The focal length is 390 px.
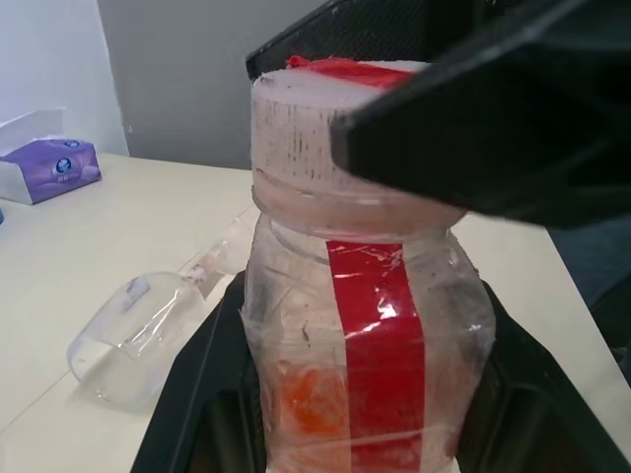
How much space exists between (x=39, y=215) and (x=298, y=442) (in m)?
0.595

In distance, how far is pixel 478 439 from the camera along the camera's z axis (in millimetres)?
63

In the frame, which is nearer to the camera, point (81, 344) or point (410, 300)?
point (410, 300)

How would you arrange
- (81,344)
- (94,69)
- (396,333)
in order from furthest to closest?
(94,69), (81,344), (396,333)

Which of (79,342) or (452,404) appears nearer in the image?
(452,404)

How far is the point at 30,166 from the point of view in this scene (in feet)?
1.788

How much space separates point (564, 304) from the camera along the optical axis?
35.7cm

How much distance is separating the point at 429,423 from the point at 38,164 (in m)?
0.659

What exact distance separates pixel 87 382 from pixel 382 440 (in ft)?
0.871

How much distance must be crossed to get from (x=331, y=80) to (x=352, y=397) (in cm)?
5.0

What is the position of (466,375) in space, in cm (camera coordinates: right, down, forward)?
(2.3, 2.1, 6.0)

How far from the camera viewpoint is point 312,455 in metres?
0.065

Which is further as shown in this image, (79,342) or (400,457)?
(79,342)

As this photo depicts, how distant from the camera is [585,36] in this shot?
1.91 inches

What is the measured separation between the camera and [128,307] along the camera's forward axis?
260mm

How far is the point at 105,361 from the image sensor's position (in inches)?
10.12

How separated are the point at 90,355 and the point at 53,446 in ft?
0.180

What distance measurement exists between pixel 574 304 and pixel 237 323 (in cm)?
38.6

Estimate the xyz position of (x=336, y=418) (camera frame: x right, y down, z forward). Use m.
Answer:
(0.003, 0.028, 0.062)

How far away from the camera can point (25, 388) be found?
0.886 feet

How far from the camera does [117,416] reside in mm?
251

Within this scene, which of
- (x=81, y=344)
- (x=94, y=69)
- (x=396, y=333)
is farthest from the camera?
(x=94, y=69)

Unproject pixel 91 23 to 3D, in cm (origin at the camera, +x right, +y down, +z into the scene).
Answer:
(-42.5, -41.0, 72.9)
